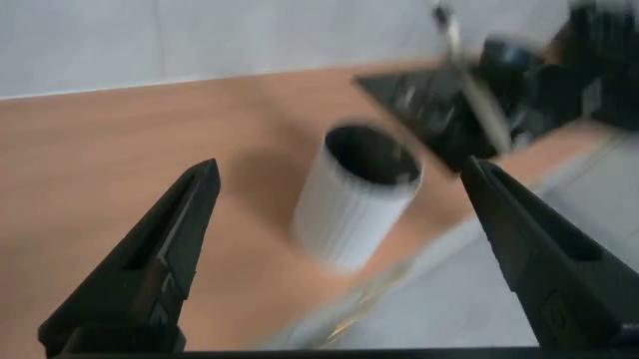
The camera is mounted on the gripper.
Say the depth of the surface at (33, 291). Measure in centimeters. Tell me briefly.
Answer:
The depth of the surface at (33, 291) is 38.7 centimetres.
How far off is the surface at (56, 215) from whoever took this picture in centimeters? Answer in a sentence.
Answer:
The z-distance from the camera to the surface at (56, 215) is 45.2 centimetres.
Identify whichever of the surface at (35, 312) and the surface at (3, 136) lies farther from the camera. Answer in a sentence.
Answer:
Comparing the surface at (35, 312) with the surface at (3, 136), the object at greater depth is the surface at (3, 136).
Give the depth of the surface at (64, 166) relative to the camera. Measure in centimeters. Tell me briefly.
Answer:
The depth of the surface at (64, 166) is 50.5 centimetres.
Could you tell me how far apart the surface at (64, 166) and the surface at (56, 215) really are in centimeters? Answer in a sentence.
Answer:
In the real scene, the surface at (64, 166) and the surface at (56, 215) are separated by 9.6 centimetres, point to point.
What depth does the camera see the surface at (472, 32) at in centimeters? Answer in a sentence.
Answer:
Relative to the camera, the surface at (472, 32) sits at a depth of 122.2 centimetres.
